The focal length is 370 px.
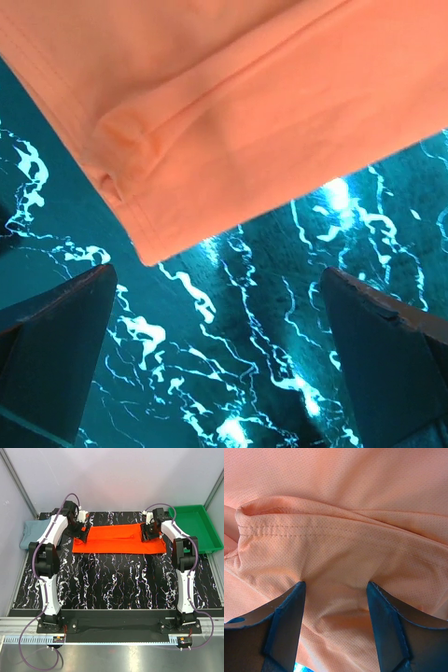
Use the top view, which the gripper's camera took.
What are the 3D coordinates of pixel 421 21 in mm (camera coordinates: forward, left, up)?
(204, -111, 114)

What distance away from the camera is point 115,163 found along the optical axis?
22.1 centimetres

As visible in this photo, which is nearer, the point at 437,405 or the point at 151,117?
the point at 437,405

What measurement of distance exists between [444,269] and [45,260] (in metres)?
0.299

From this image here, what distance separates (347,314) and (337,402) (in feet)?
0.887

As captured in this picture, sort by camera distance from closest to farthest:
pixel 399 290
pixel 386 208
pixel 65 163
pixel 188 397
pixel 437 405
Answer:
pixel 437 405, pixel 65 163, pixel 386 208, pixel 399 290, pixel 188 397

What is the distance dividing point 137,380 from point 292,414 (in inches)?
5.99

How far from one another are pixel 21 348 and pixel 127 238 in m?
0.173

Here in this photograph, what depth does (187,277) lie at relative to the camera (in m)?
0.269

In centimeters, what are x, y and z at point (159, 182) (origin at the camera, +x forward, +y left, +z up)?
(23.3, 4.1, 2.6)

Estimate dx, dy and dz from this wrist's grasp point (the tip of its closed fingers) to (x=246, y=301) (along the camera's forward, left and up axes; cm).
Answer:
(13.3, -2.0, -3.9)

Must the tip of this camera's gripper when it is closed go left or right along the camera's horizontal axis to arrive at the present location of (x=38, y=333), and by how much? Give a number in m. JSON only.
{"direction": "left", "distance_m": 0.043}

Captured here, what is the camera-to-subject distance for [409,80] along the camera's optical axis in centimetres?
21.7

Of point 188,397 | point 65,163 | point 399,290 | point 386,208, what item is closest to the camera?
point 65,163

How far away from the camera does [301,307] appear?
28.8 centimetres

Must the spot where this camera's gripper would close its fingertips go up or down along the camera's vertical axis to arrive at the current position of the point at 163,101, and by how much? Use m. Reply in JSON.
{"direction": "up", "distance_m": 0.091}

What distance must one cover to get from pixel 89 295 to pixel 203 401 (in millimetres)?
250

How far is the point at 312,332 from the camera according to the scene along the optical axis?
0.300 m

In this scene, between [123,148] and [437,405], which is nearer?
[437,405]

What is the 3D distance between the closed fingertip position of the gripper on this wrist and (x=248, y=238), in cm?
11.1

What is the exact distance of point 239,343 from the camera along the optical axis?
30.0 centimetres

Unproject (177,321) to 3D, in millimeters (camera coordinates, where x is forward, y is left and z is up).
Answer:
(286, 36, -77)

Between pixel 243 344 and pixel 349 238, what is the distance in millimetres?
123

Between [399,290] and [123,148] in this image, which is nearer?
[123,148]

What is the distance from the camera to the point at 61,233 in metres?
0.247

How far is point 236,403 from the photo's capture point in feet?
1.091

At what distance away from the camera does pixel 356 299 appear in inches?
4.40
